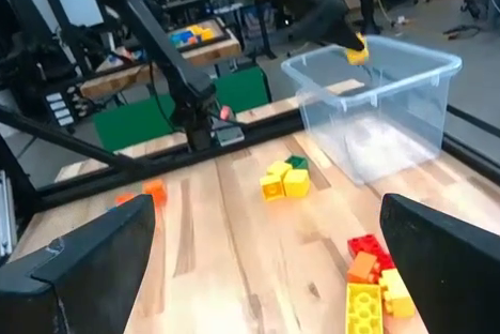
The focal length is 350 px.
To be in line with the yellow cube at (295, 181), the fingertips should slide 2.6 inches right.
Aiming the tool tip at the orange block at (364, 269) without moving forward requires 4.4 inches right and 7.0 inches down.
Lining the jaws up with the yellow block at (369, 309) requires a translation of 4.3 inches right and 7.8 inches down.
In the pointing direction, the distance still to close between the jaws and the yellow cube at (295, 181) is 14.8 inches.
